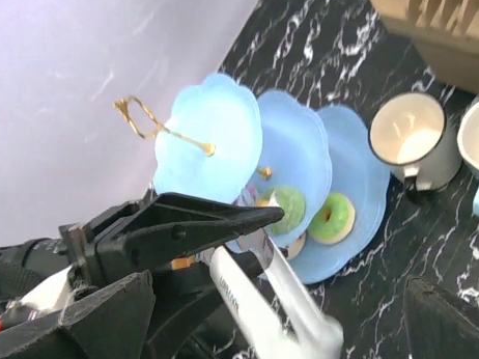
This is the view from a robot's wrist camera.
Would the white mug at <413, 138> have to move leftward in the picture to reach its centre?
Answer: yes
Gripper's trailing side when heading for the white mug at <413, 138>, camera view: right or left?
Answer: left
